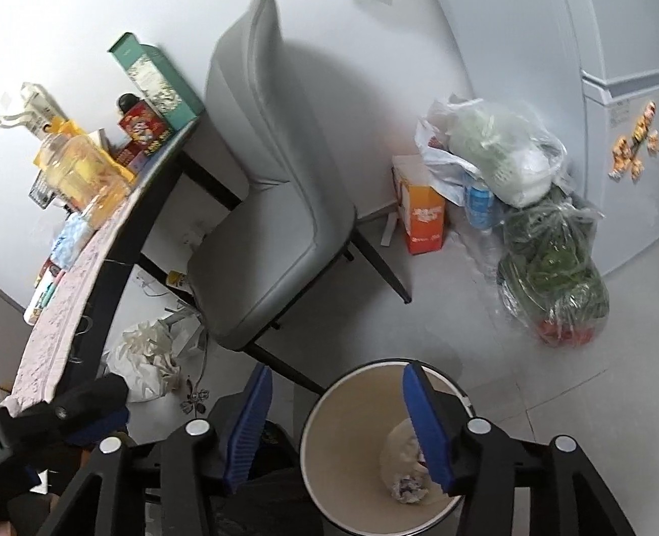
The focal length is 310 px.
From the viewpoint of this photo, the table near (83, 295) is 28.5 centimetres away.
In this image, the depth of the orange box near (424, 214) is roughly 87.9 centimetres.
The picture puts the grey chair near (285, 204) at a depth of 76.1 centimetres.
The range from the camera to the surface at (369, 410) is 47.2 centimetres.
Between the surface at (496, 60) and the surface at (127, 299), the one lying at greater depth is the surface at (127, 299).
The table near (83, 295) and the grey chair near (285, 204) sit about 54.4 centimetres from each other.
The estimated depth of the surface at (250, 238) from the camera is 74.4 centimetres.
